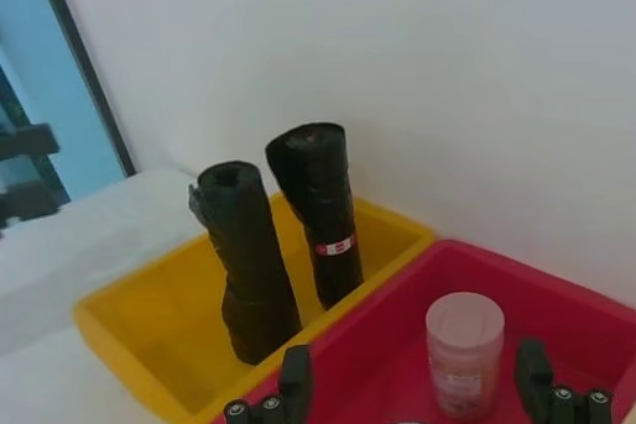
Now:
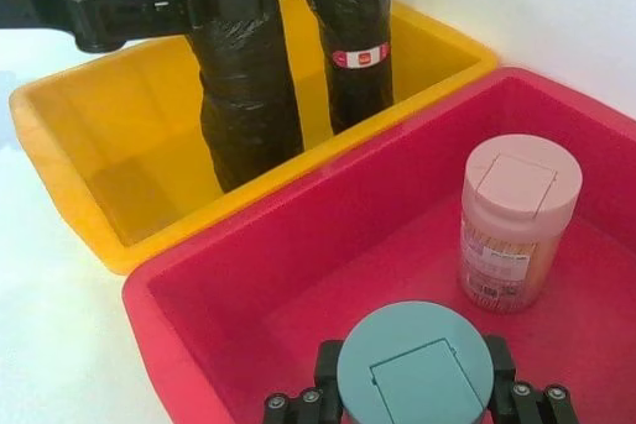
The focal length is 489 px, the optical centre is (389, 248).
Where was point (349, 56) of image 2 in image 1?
[328, 247]
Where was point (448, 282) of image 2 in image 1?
[427, 405]
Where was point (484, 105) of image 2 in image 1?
[430, 269]
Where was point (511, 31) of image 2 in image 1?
[440, 215]
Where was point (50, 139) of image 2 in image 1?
[112, 340]
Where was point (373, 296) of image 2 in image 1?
out of view
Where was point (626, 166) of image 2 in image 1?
[536, 300]
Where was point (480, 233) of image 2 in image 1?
[444, 365]
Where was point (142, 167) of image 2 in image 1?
[166, 348]
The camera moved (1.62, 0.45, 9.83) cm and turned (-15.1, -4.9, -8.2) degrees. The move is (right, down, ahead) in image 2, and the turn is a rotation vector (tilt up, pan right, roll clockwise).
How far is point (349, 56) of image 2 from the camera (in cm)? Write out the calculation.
Same point in image 1: (328, 247)
Lens distortion: small
With the camera's turn undone = (328, 247) rotated by (15.1, 4.9, 8.2) degrees = (379, 110)
Disparity in y = 110 - 56 = 54 px
Pixels from centre = 110 - 248 = -138 px
Depth = (focal length * move down - pixels from centre * move ahead) / disparity = (489 * 0.45 - (-138) * 9.83) / 54 = (220.05 - (-1356.54)) / 54 = 1576.59 / 54 = 29.2 cm
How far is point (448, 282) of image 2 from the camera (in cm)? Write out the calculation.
Same point in image 1: (427, 405)
Lens distortion: small
With the camera's turn undone = (427, 405) rotated by (15.1, 4.9, 8.2) degrees = (454, 279)
Disparity in x = 454 - 448 = 6 px, too small to triangulate
Depth ≈ 27.2 cm
